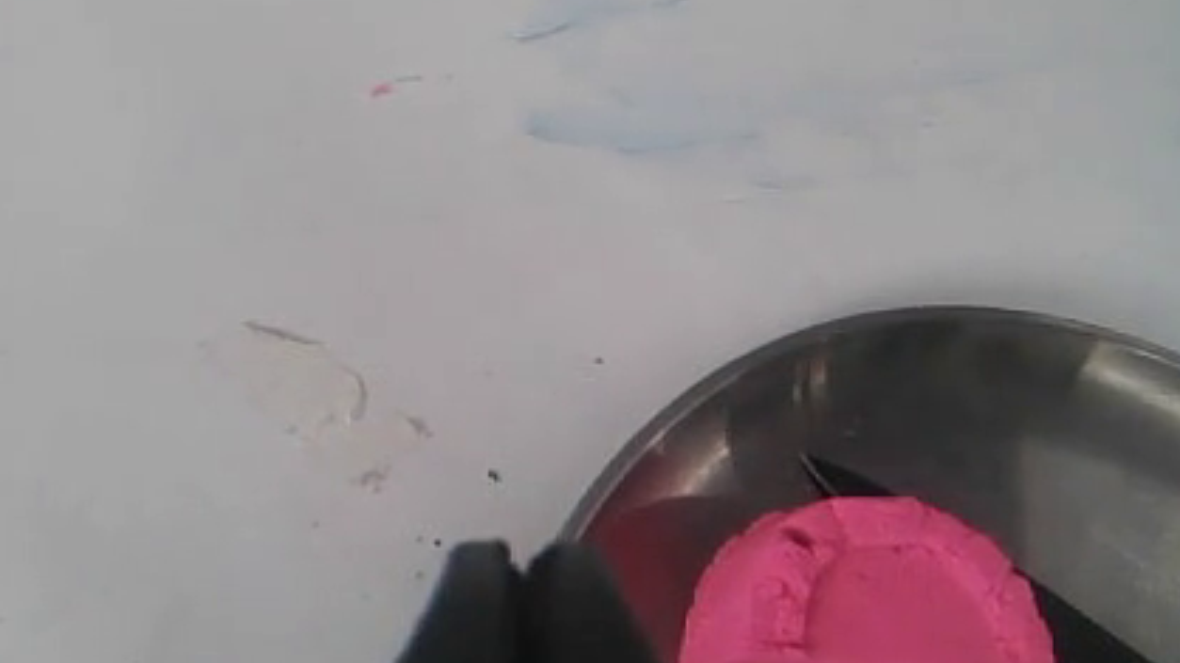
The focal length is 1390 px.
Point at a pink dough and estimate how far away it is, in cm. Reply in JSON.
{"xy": [853, 607], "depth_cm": 27.6}
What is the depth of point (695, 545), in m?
0.302
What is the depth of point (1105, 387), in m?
0.344
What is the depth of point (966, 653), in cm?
27.7
